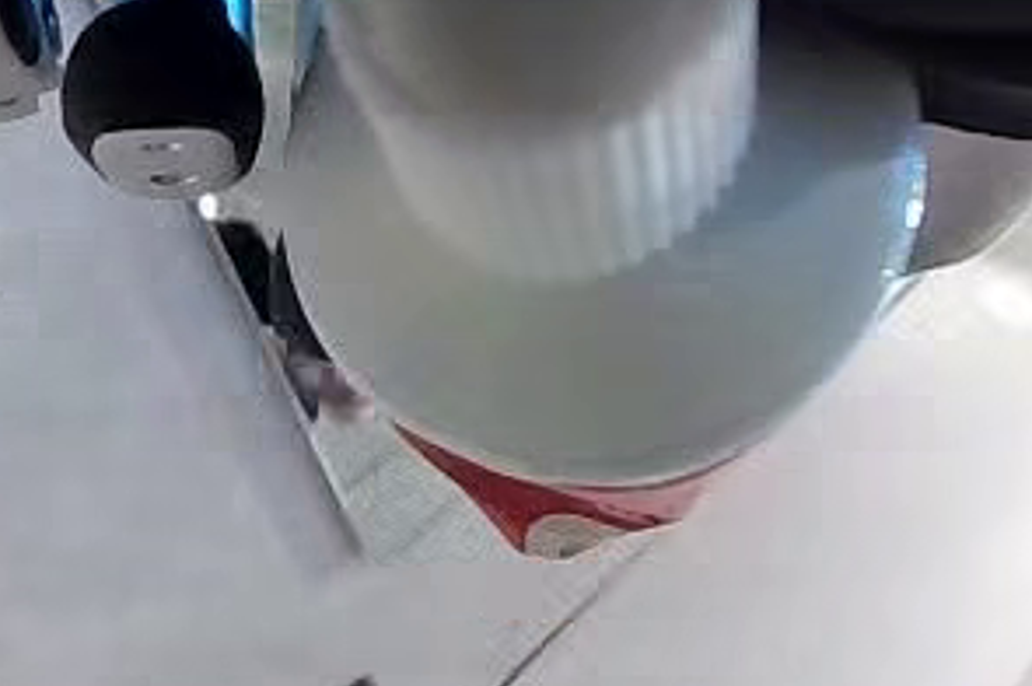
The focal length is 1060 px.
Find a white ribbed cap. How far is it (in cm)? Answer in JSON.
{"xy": [543, 15], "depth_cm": 5.7}
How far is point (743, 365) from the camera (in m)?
0.074
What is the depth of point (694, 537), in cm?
89.9
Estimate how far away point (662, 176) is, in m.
0.063
